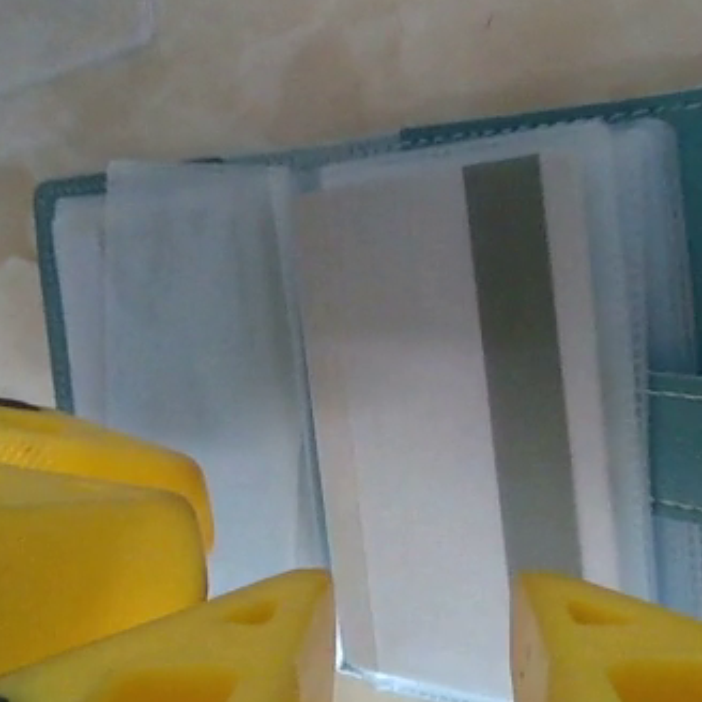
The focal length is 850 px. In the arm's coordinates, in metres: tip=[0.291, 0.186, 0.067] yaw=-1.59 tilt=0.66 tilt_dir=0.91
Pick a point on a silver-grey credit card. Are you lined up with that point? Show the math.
Silver-grey credit card: pixel (431, 418)
Where the gripper would land if lowered vertically: (562, 511)
Error right in the picture: about -0.023 m
Error up in the picture: about 0.012 m
Picture right, in the arm's axes = (cos(yaw), sin(yaw)) = (cos(-1.59), sin(-1.59)) = (-0.019, -1.000)
Picture up, in the arm's axes = (-sin(yaw), cos(yaw)) = (1.000, -0.019)
Move = error right * picture right + error up * picture up = -0.023 * (-0.019, -1.000) + 0.012 * (1.000, -0.019) = (0.012, 0.023) m
New position = tip + move = (0.291, 0.186) + (0.012, 0.023) = (0.303, 0.209) m
Length of the move = sqrt(0.012^2 + 0.023^2) = 0.026 m
Lined up (within 0.02 m)? 0.026 >= 0.02, so no
